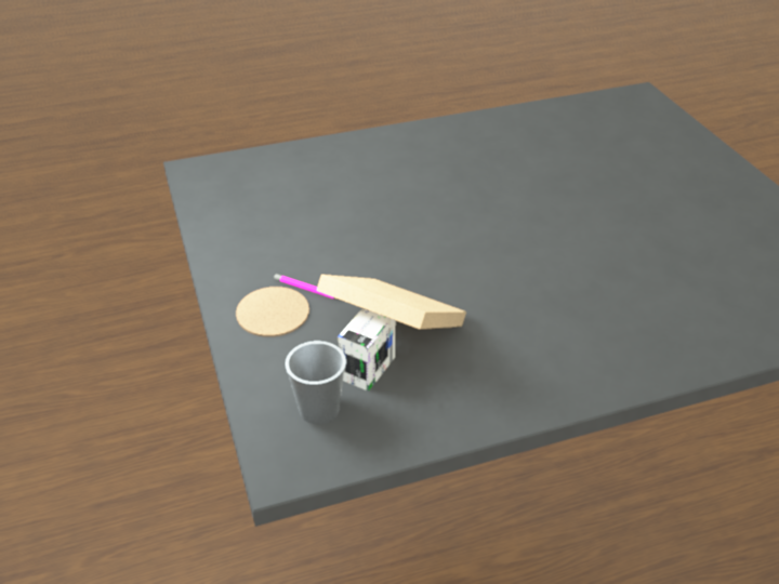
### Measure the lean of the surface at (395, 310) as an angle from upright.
roughly 38 degrees

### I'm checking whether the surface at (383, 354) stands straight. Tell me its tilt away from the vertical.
roughly 0 degrees

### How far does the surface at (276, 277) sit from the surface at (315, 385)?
roughly 29 cm

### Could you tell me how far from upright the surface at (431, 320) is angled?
roughly 0 degrees

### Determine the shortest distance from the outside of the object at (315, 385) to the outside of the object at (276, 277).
roughly 17 cm

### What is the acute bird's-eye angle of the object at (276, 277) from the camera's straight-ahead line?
roughly 64 degrees

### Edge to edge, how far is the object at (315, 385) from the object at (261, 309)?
roughly 12 cm

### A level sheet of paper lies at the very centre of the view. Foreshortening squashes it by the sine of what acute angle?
roughly 40 degrees

